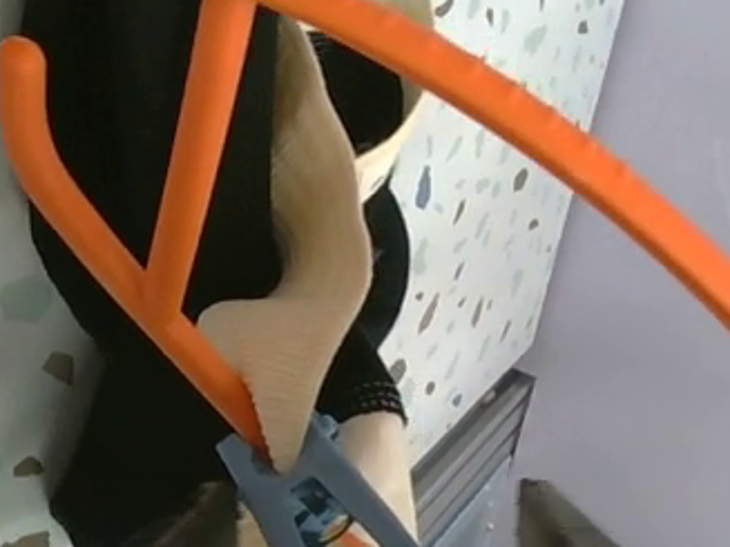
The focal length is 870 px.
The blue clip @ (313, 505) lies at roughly 14.8 cm from the camera.
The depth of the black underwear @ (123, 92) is 18.7 cm.
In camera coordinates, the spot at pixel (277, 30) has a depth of 18.1 cm.
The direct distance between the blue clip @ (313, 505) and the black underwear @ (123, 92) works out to 9.5 cm.
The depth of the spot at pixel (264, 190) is 17.7 cm.
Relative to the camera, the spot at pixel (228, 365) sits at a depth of 14.8 cm.
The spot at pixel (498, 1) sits 38.1 cm from the camera.
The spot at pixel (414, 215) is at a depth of 38.6 cm.
